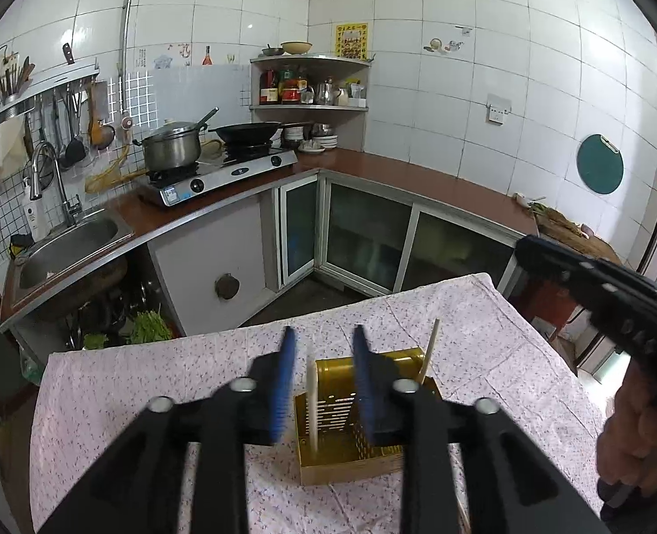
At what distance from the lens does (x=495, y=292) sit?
59.3 cm

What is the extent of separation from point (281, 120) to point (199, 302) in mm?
1295

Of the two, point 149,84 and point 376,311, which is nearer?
point 376,311

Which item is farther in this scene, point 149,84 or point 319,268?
point 319,268

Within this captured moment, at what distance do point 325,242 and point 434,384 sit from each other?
1.370 m

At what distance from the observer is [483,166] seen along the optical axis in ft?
4.472

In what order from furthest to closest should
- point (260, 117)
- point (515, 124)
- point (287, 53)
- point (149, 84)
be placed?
point (260, 117), point (287, 53), point (515, 124), point (149, 84)

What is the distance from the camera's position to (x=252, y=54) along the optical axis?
1.273 m

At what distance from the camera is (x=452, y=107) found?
129.7 cm

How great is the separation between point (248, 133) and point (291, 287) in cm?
94.3

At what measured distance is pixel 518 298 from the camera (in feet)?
4.667

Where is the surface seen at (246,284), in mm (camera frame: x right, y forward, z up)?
(-420, 1353, -87)

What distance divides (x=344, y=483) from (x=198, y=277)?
0.995 metres

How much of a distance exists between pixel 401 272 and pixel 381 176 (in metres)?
0.496

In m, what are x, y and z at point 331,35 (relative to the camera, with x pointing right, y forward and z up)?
(0.035, 1.423, 1.650)

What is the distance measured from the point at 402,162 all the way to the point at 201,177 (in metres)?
1.236

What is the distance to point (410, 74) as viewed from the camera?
132.3cm

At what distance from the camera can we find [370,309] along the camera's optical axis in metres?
0.533

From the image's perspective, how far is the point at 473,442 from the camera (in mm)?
61

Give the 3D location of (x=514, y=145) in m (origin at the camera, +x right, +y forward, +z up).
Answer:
(1.071, 1.183, 0.698)

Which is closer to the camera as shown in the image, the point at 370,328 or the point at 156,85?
the point at 370,328

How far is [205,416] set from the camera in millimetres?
63

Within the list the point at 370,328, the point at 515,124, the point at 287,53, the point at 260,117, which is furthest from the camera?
the point at 260,117
